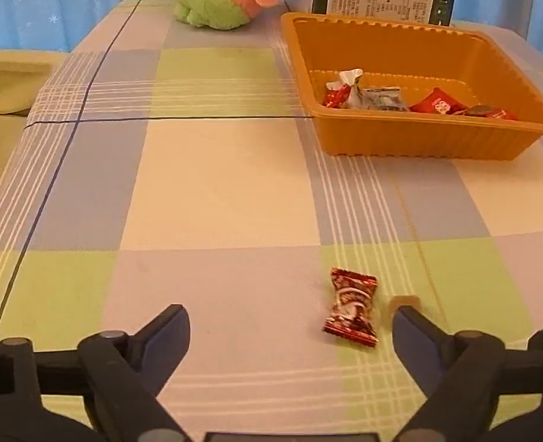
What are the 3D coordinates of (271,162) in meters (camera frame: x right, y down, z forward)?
(0.000, -0.052, 0.394)

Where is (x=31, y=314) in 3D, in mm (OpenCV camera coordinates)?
(-160, 63, 263)

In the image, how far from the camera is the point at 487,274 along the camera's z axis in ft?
1.03

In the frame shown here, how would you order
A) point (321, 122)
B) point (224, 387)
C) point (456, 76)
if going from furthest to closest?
point (456, 76) > point (321, 122) > point (224, 387)

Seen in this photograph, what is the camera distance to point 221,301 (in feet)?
0.94

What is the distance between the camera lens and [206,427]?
0.22 meters

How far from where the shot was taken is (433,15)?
0.56 meters

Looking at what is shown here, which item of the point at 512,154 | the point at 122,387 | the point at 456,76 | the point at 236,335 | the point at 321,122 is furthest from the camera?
the point at 456,76

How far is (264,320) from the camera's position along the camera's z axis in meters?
0.28

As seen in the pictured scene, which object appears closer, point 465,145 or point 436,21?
point 465,145

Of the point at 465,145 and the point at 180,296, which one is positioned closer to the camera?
the point at 180,296

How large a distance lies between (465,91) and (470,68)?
33 millimetres

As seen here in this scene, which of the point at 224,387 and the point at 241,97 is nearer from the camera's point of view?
the point at 224,387

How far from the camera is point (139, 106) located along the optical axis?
44.7 cm

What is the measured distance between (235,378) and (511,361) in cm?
18.8

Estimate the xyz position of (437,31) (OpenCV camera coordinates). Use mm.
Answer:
(204, -234, 491)

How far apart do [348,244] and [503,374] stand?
0.815 ft

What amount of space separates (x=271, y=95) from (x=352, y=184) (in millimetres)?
161

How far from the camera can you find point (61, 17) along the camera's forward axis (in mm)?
1037

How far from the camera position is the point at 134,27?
2.023 ft

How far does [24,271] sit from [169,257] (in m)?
0.11

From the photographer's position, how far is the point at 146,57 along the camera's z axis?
0.53 m

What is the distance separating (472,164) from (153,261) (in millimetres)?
316
